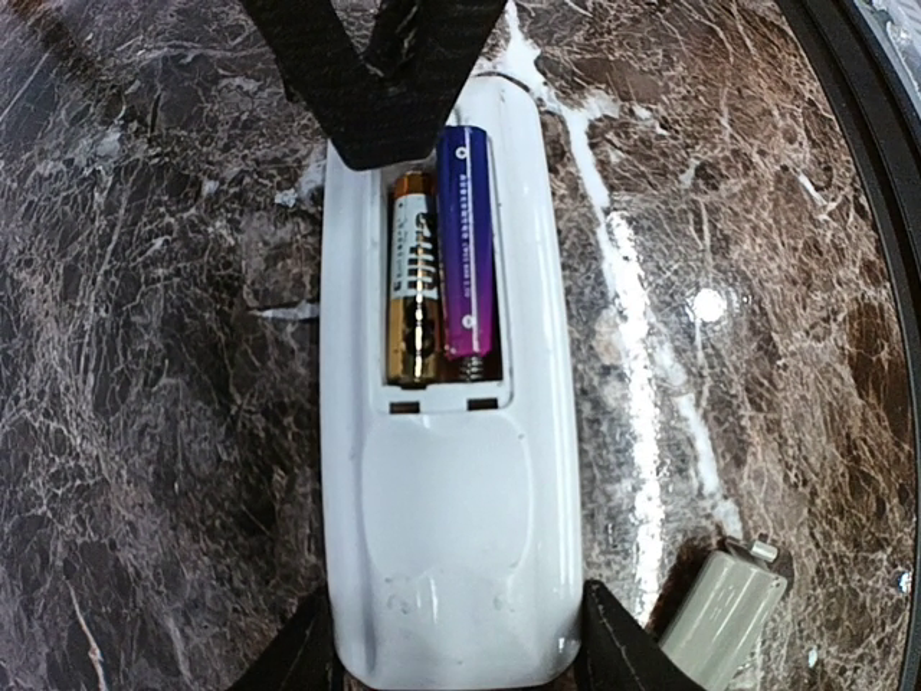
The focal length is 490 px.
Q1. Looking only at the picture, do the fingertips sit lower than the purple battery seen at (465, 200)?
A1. yes

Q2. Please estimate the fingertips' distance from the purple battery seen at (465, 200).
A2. about 8.2 centimetres

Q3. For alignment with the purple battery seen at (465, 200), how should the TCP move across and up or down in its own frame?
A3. 0.1 centimetres right, 7.5 centimetres up

